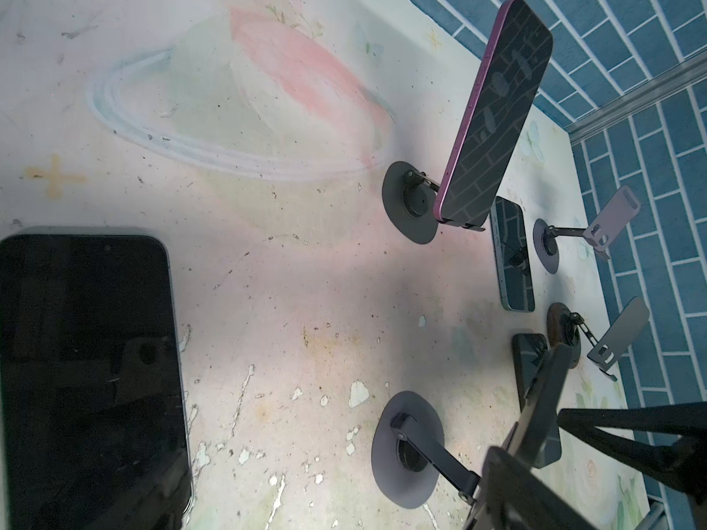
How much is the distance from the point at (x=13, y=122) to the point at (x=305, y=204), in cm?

17.1 centimeters.

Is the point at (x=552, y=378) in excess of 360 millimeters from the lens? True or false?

False.

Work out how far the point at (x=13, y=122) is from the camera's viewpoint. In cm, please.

15.1 centimeters.

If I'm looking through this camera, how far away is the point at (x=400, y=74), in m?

0.376 meters.

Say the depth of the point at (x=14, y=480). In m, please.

0.113 meters.

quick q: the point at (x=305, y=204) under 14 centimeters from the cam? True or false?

False.

